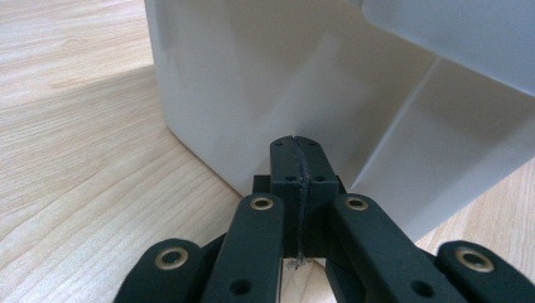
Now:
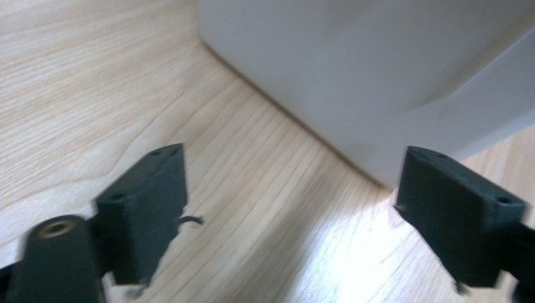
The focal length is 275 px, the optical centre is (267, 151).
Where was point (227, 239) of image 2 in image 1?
out of view
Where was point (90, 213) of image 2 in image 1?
out of view
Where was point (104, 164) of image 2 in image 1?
out of view
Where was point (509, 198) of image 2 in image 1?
on the gripper
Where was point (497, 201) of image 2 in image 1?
on the gripper
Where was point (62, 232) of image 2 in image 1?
on the gripper
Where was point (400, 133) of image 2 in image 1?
hidden
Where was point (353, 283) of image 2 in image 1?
out of view
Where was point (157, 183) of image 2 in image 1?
on the gripper
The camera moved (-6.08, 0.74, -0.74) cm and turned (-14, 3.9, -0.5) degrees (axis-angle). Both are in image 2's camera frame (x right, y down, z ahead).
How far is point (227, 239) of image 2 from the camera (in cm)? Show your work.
In image 1: out of view, so can't triangulate
Depth by eye ~ 12.0 cm
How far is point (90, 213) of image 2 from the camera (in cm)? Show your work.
In image 1: out of view, so can't triangulate
Depth by eye ~ 11.2 cm
